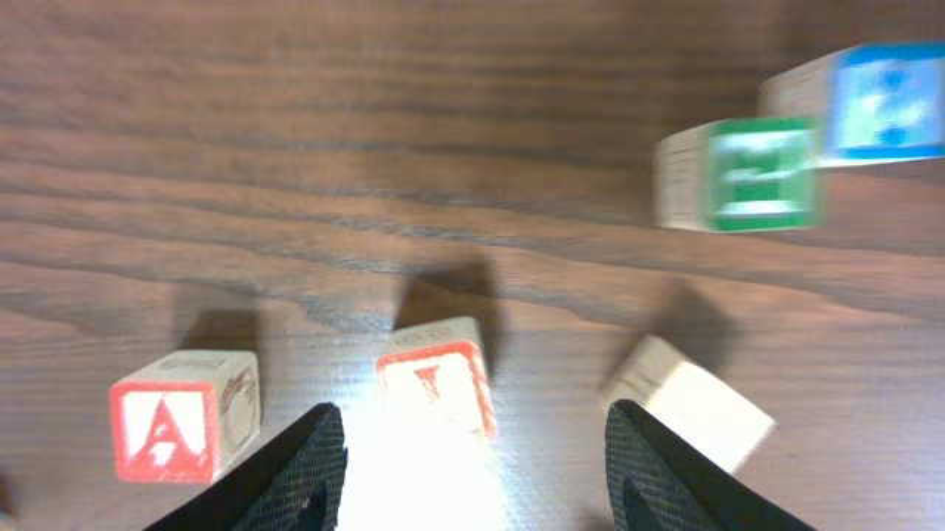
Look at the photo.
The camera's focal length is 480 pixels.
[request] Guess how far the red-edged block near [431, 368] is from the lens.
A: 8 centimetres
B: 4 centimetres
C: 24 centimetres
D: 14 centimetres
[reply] D
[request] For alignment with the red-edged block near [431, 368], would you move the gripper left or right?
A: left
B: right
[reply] A
